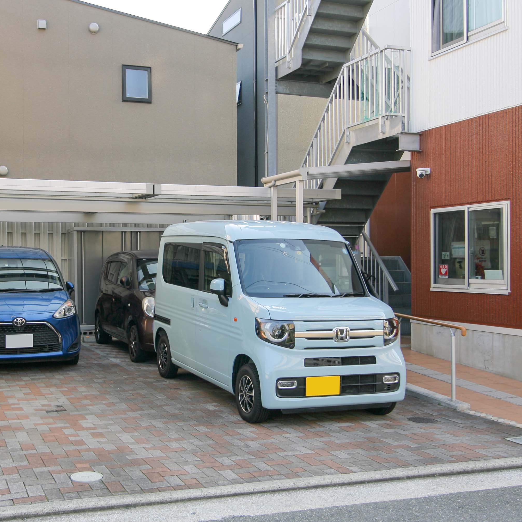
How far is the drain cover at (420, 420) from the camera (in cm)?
688.3
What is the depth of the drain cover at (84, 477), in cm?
506.6
